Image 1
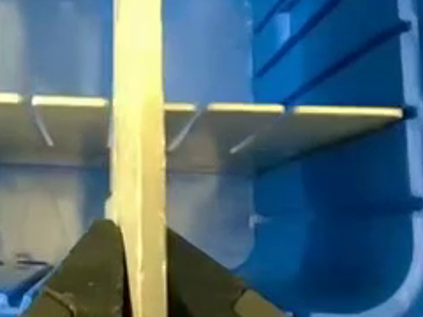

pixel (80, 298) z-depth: 2.7 inches.
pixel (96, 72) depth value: 11.6 inches.
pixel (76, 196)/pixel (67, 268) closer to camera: Pixel (67, 268).
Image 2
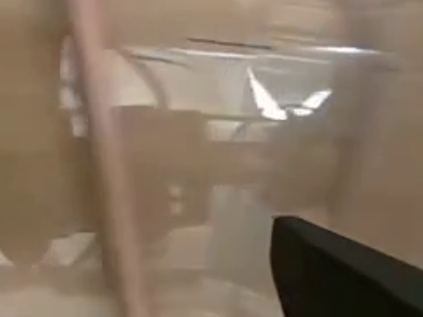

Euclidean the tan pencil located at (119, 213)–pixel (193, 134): 1.1 inches.
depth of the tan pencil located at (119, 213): 5.9 inches.
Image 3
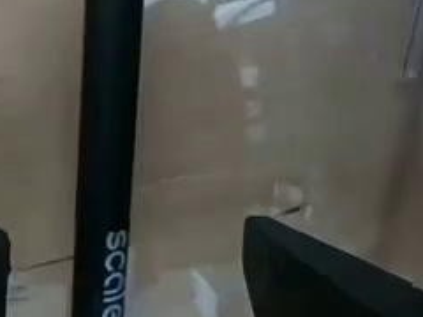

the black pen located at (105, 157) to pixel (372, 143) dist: 1.9 inches.
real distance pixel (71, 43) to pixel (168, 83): 0.7 inches.
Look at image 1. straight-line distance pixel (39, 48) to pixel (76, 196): 3.3 inches.
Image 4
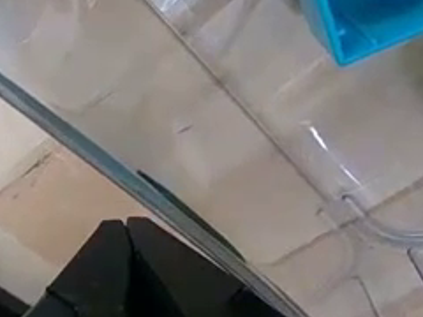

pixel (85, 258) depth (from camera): 3.3 inches.
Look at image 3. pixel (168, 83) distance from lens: 4.0 inches.
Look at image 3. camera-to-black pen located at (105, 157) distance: 3.7 inches.
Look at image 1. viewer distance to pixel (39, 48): 11.5 inches.
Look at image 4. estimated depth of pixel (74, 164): 6.3 inches.
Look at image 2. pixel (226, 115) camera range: 6.2 inches.
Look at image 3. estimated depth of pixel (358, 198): 4.4 inches.
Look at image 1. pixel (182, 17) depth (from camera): 12.3 inches.
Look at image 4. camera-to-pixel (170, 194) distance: 6.8 inches.
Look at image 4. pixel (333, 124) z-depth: 6.7 inches.
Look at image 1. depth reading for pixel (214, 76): 12.2 inches.
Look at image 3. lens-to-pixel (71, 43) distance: 3.8 inches.
